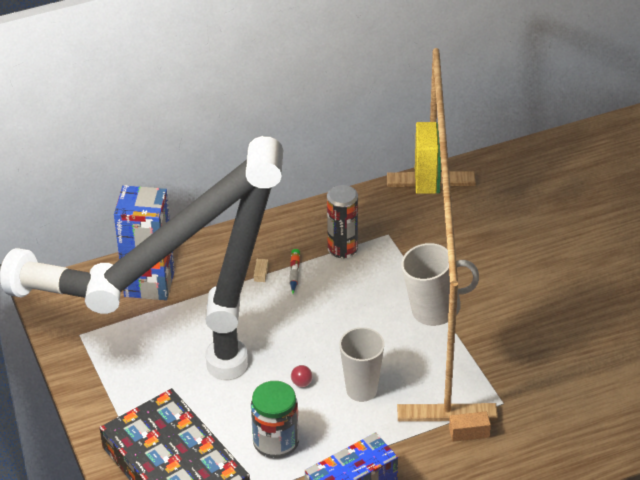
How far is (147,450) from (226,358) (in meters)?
0.232

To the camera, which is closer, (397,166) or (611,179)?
(611,179)

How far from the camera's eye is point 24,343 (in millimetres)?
3555

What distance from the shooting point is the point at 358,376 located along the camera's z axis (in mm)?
2955

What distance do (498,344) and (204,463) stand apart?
0.560m

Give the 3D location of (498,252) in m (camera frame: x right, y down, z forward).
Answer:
(0.313, 0.022, 3.251)

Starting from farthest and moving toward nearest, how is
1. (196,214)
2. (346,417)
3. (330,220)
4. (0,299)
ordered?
(0,299), (330,220), (346,417), (196,214)

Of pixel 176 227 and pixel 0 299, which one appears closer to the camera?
pixel 176 227

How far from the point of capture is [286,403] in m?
2.860

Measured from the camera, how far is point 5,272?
9.396ft

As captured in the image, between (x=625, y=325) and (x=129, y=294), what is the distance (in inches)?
33.25

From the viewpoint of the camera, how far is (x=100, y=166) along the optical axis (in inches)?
131.13

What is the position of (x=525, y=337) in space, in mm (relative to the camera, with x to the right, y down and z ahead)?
(344, 163, 3107)

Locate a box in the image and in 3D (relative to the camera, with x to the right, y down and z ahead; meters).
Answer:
(136, 226), at (-0.303, -0.022, 3.060)

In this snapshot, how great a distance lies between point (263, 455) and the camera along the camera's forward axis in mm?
2923

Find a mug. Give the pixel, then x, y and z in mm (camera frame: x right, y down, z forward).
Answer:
(432, 282), at (171, 64, 2813)

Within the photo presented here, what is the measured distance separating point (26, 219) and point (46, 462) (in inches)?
26.69

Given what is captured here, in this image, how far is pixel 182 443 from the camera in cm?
288.3

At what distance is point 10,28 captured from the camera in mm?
3055
